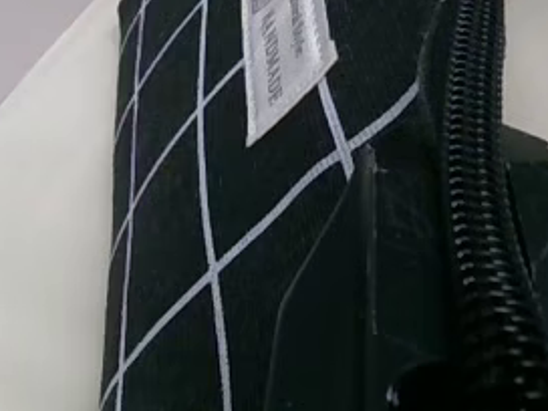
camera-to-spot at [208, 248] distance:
0.149 metres
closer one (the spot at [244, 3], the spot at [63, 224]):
The spot at [244, 3]
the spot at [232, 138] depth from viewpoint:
0.155 metres
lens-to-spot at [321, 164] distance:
0.125 metres
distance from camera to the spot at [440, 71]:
0.087 metres
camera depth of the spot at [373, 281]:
0.066 metres
